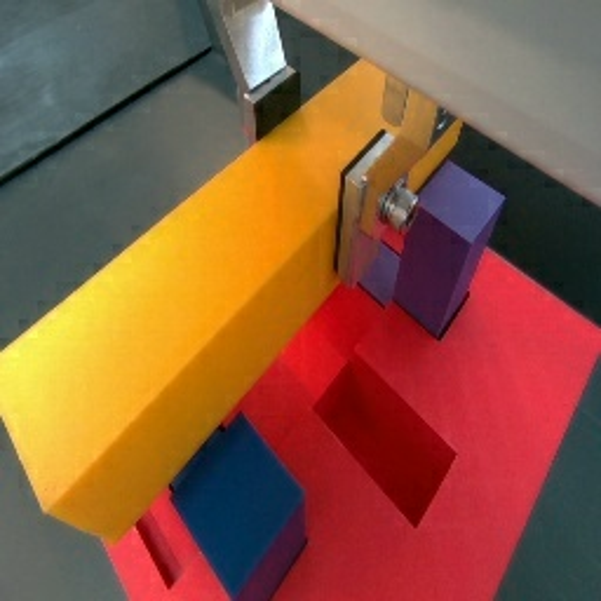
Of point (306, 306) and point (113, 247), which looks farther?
point (113, 247)

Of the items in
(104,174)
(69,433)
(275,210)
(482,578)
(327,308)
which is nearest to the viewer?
(69,433)

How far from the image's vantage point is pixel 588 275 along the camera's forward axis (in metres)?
0.251

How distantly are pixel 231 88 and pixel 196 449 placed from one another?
373 millimetres

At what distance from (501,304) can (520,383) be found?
1.48 inches

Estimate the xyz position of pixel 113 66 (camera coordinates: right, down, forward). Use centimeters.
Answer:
(-19.8, -19.3, 40.0)

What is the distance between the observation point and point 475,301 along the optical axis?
0.207 meters

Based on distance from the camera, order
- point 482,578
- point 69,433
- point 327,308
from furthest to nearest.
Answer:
1. point 327,308
2. point 482,578
3. point 69,433

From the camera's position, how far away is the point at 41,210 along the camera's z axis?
335mm

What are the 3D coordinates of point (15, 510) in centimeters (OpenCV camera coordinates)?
(-16.6, 9.4, 21.6)

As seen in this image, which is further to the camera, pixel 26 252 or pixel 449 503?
pixel 26 252

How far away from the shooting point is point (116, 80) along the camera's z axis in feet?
1.316

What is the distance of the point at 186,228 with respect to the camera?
0.111 m

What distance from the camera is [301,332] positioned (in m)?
0.214

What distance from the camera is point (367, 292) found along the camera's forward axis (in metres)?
0.224

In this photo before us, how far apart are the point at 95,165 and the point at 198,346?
13.33 inches

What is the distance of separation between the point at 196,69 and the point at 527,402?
42.7 centimetres

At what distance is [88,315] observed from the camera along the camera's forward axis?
9.8 cm

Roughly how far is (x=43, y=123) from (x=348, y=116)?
1.212ft

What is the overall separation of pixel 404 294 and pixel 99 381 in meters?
0.155

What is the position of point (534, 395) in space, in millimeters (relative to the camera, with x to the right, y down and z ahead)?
(119, 35, 179)

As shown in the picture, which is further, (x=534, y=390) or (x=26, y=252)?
(x=26, y=252)

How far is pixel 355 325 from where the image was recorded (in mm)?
215
